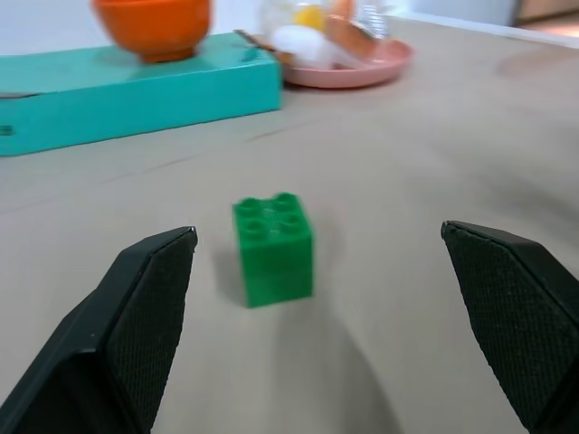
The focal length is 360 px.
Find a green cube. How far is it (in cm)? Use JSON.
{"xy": [274, 230], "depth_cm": 15.2}
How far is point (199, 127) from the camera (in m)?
0.328
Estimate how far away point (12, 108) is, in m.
0.277
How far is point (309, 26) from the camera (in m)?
0.402
